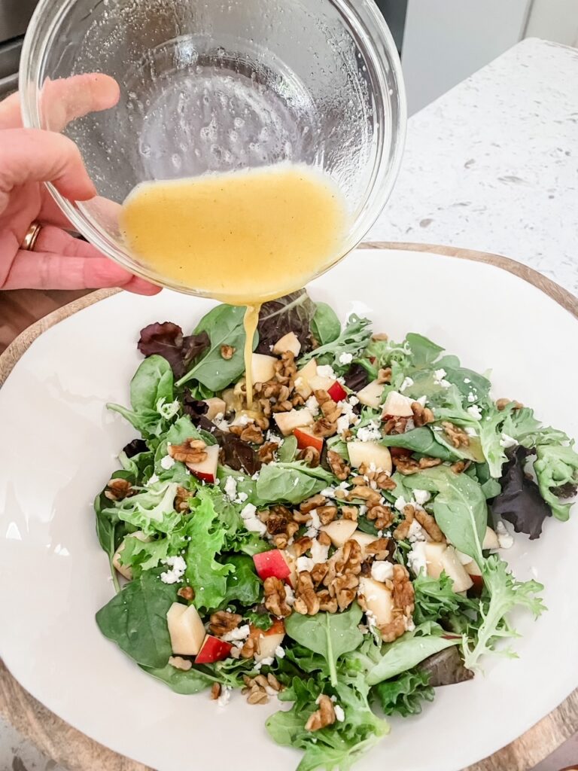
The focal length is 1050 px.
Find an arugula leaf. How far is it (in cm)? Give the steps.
Position in the image: (500, 608)
Edges: (473, 668), (513, 577)
Apparent size = √((513 - 473)² + (668 - 577)²) = 99 px
Actual size ≈ 3.6 cm
Distance from the camera = focal length × actual size / apparent size = 1050 × 3.6 / 99 = 38.2 cm
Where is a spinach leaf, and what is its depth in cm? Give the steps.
Position in the image: (456, 507)
Edges: (431, 469), (482, 561)
Apparent size = √((482 - 431)² + (561 - 469)²) = 105 px
Actual size ≈ 4.1 cm
Distance from the camera = focal length × actual size / apparent size = 1050 × 4.1 / 105 = 41.0 cm
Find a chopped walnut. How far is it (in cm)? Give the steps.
Position in the image: (306, 595)
Edges: (302, 571), (308, 614)
Apparent size = √((308 - 302)² + (614 - 571)²) = 43 px
Actual size ≈ 1.7 cm
Distance from the camera = focal length × actual size / apparent size = 1050 × 1.7 / 43 = 41.5 cm
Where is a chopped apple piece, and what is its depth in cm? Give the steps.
Position in the image: (185, 629)
Edges: (179, 602), (190, 655)
Apparent size = √((190 - 179)² + (655 - 602)²) = 54 px
Actual size ≈ 2.0 cm
Distance from the camera = focal length × actual size / apparent size = 1050 × 2.0 / 54 = 38.9 cm
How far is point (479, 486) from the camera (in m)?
0.425
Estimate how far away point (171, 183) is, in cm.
39.6
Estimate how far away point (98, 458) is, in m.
0.443
